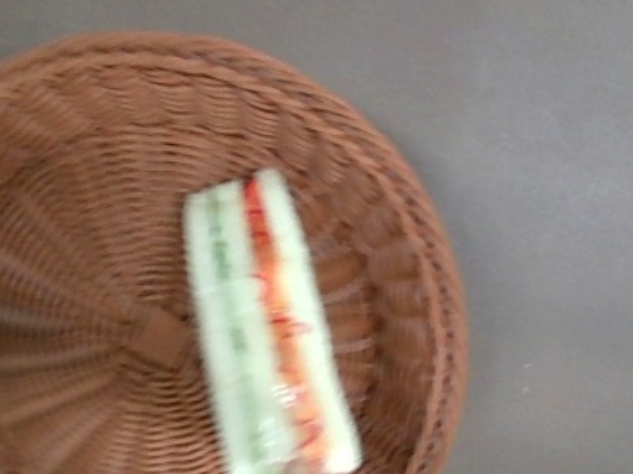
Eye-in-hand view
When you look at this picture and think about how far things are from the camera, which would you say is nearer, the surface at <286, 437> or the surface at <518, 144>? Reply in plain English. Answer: Going with the surface at <286, 437>.
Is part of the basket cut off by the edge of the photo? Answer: Yes, the basket runs out of view at the left and bottom edges.
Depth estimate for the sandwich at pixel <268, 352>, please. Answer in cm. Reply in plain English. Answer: The camera is 27.5 cm from the sandwich at pixel <268, 352>.
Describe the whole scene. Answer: A round brown wicker basket sits on a plain grey surface, partly out of view. Inside it is a long, pale item that looks like a sandwich, with a red and orange strip and a greenish strip along it. The image is a little blurry.
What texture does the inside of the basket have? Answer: It has a woven wicker texture, with strands running around a center and ribs spreading outward.
